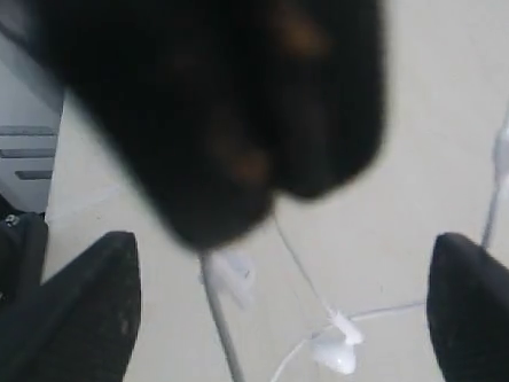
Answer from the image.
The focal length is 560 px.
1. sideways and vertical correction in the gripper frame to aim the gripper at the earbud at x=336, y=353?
0.035 m to the right; 0.192 m down
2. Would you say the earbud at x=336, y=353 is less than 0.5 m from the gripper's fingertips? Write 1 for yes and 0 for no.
1
